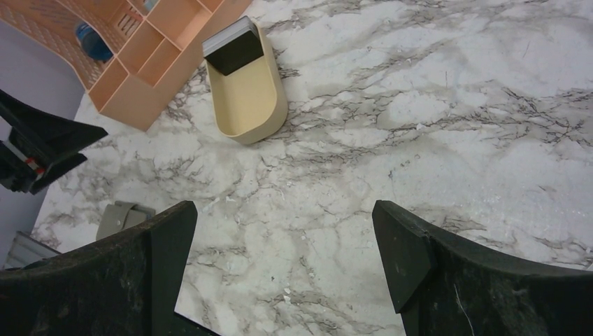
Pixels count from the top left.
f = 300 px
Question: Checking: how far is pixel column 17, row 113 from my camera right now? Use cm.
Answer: Somewhere near 32.1 cm.

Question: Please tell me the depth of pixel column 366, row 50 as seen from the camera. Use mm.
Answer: About 410 mm.

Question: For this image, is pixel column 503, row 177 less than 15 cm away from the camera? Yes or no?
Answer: no

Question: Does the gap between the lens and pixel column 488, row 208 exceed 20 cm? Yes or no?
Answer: yes

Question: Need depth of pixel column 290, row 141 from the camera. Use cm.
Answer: I'd say 42.4 cm.

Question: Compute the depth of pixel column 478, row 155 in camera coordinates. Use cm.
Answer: Close to 32.2 cm.

